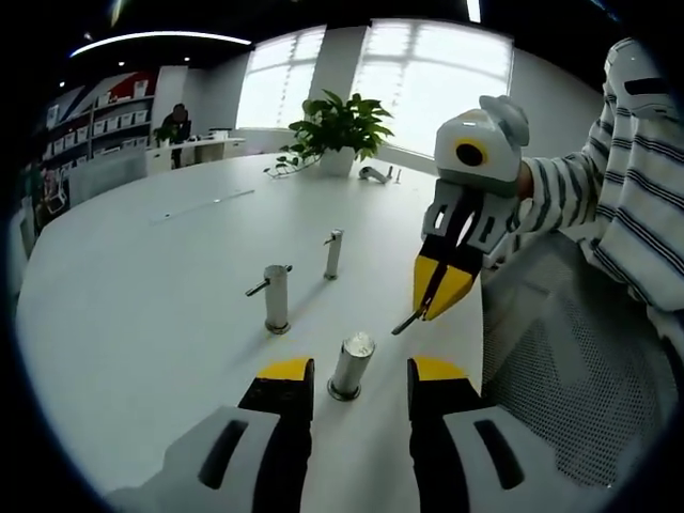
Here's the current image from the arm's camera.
In this image, the depth of the spot at pixel [533, 259] is roughly 27.0 cm.
As far as I can tell, the spot at pixel [366, 315] is 24.2 cm from the camera.
Looking at the spot at pixel [508, 198] and the spot at pixel [212, 412], what sits nearer the lens is the spot at pixel [212, 412].
